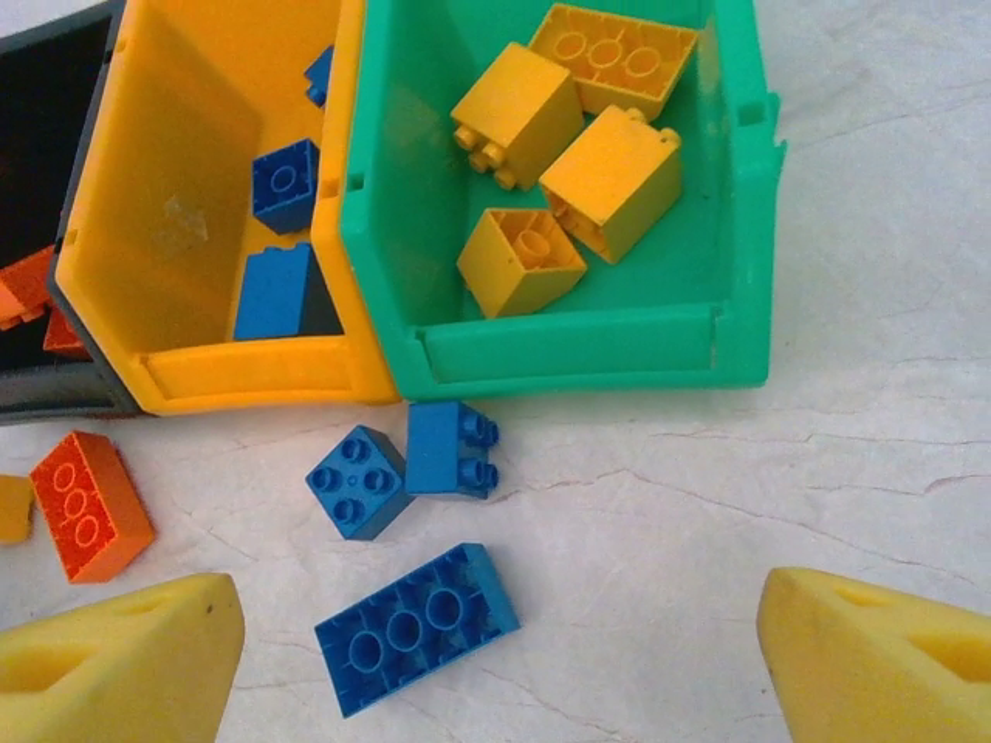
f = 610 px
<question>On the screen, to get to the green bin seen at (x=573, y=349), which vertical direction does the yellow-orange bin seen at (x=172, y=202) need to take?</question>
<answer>Down</answer>
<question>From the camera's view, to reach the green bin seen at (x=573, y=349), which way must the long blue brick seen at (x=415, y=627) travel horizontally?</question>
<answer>Right</answer>
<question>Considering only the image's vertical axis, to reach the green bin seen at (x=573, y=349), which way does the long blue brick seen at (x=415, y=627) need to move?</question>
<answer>Up</answer>
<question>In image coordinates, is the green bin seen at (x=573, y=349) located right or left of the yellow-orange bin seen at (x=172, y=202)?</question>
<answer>Right</answer>
